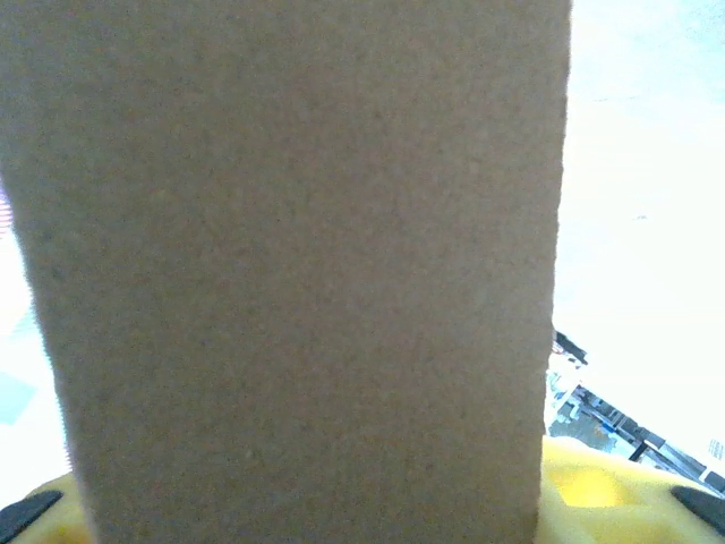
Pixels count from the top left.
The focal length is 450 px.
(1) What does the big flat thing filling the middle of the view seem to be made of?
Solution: It seems to be made of brown cardboard.
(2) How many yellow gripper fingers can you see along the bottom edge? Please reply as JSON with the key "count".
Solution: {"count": 2}
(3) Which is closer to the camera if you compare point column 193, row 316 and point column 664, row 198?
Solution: Point column 193, row 316.
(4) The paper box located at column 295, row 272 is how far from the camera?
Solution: 47 millimeters.
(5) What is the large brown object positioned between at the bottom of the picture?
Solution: The two yellow gripper fingers
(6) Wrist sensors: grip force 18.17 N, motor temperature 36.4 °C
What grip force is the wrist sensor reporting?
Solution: 18.17 N
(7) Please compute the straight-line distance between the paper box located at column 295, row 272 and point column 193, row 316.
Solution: 11 millimeters.
